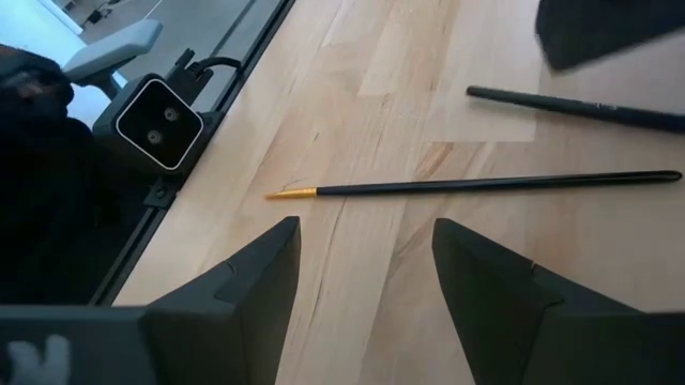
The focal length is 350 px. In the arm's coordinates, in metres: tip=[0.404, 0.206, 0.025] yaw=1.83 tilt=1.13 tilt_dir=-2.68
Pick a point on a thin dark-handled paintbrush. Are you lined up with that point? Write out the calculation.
Thin dark-handled paintbrush: pixel (645, 176)
Where the gripper would land if it went straight down: (397, 290)
Offset right in the picture ~ 0.088 m
Offset up in the picture ~ 0.021 m
Picture right, in the arm's axes = (cos(yaw), sin(yaw)) = (cos(1.83), sin(1.83)) = (-0.256, 0.967)
Picture up, in the arm's axes = (-sin(yaw), cos(yaw)) = (-0.967, -0.256)
Move = offset right * picture right + offset up * picture up = 0.088 * (-0.256, 0.967) + 0.021 * (-0.967, -0.256) = (-0.043, 0.080) m
Target = tip + move = (0.404, 0.206) + (-0.043, 0.080) = (0.361, 0.286) m
Length of the move = sqrt((-0.043)**2 + 0.080**2) = 0.091 m
Lined up (within 0.02 m)? 0.091 >= 0.02, so no
